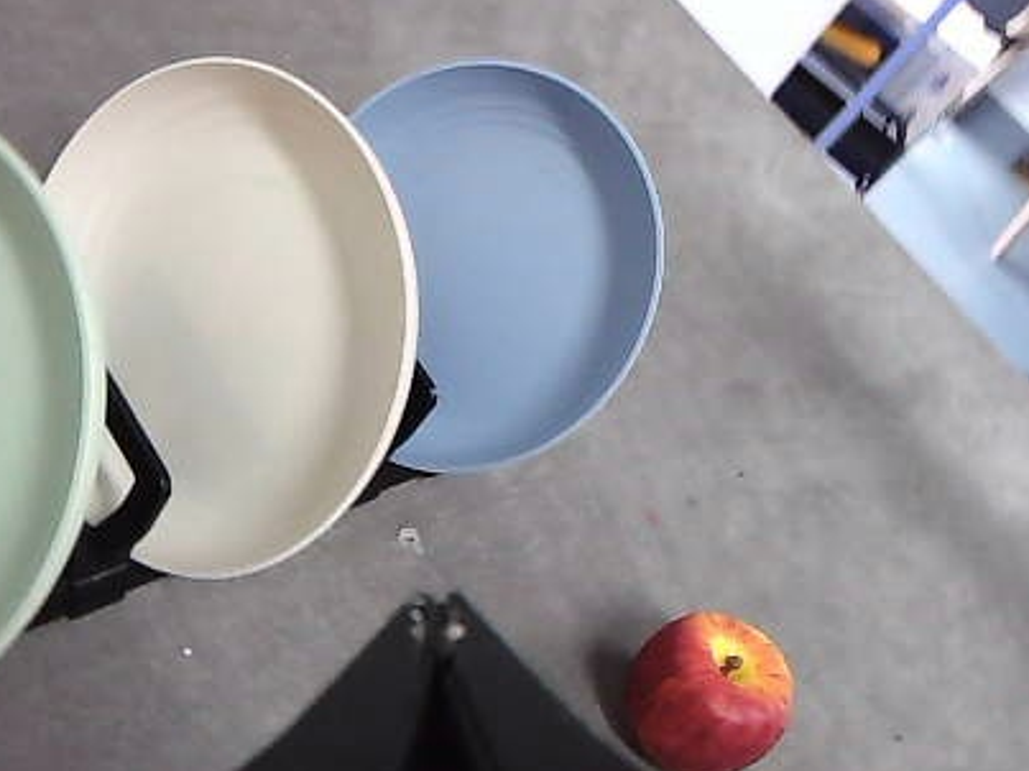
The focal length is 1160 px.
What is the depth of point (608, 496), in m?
0.65
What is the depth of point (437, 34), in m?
0.86
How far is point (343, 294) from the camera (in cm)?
43.6
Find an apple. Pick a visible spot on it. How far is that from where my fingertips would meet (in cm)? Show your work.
Where the fingertips would meet: at (444, 678), depth ≈ 12.3 cm
Apple: at (708, 685), depth ≈ 51.5 cm
Forward = object depth - fingertip depth = 51.5 - 12.3 = 39.2 cm
Right of the fingertips ≈ 12.0 cm
Down from the fingertips ≈ 9.7 cm
Total distance = sqrt(forward^2 + right^2 + down^2) = sqrt(39.2^2 + 12.0^2 + 9.7^2) = 42.1 cm
